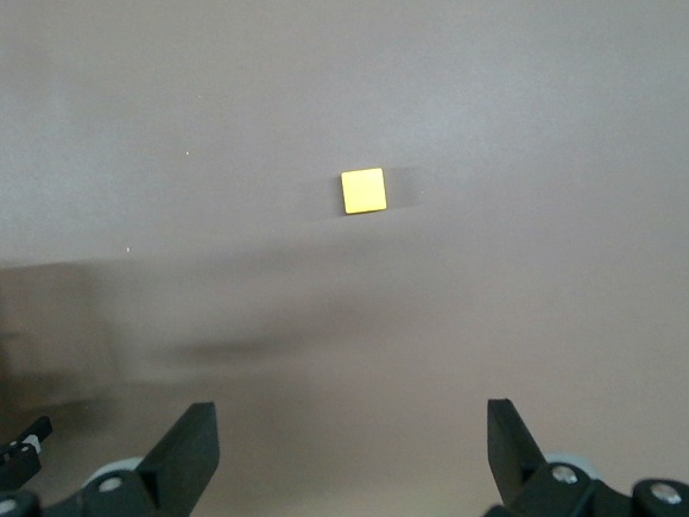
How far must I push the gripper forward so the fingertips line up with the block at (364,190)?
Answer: 42.0cm.
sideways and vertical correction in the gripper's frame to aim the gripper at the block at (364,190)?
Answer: Left by 0.9cm, then up by 7.4cm.
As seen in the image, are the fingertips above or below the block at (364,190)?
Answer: Below.
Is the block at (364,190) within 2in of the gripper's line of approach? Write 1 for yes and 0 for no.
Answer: 0
